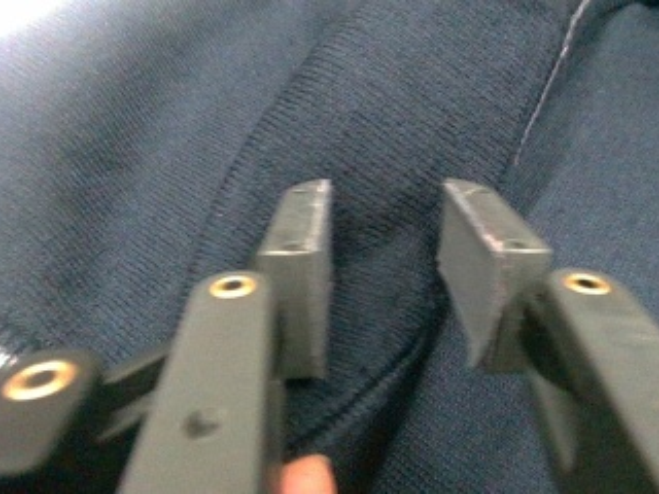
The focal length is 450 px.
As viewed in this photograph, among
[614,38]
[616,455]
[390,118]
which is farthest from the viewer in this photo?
[614,38]

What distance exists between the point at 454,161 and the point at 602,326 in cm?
6.4

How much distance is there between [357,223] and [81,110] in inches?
3.72

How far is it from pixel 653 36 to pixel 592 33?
2.6 centimetres

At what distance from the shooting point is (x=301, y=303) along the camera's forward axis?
81 mm

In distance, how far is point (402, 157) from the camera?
11.3 cm

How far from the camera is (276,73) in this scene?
0.147 meters

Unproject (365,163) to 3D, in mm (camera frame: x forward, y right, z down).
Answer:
(112, 9, -21)

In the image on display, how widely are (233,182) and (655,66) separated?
6.26 inches

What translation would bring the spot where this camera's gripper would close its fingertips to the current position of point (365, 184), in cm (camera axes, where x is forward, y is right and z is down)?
(0.5, -0.4, -1.1)

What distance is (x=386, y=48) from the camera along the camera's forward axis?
132 mm

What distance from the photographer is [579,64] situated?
15.5 cm

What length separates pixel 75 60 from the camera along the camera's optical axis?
0.148 metres

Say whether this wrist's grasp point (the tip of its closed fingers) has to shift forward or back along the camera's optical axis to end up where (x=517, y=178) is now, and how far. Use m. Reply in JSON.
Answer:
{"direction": "forward", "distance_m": 0.027}

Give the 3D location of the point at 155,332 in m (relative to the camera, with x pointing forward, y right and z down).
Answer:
(0.105, -0.039, 0.019)

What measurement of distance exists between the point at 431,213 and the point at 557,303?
0.049 meters

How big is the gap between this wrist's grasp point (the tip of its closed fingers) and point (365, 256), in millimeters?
8

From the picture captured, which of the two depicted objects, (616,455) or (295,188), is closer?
(616,455)

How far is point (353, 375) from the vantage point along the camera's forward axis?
9.7cm

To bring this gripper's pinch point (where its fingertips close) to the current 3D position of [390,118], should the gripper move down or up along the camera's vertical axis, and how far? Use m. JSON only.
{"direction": "up", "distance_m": 0.030}

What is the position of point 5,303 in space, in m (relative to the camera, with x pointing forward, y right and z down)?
(0.118, -0.081, 0.014)

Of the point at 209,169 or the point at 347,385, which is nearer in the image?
the point at 347,385

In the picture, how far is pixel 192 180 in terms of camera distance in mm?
124

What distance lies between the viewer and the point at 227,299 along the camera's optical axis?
0.241ft

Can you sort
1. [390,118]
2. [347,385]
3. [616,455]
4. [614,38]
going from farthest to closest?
1. [614,38]
2. [390,118]
3. [347,385]
4. [616,455]

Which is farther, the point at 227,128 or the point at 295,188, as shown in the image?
the point at 227,128

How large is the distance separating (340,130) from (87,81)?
87mm
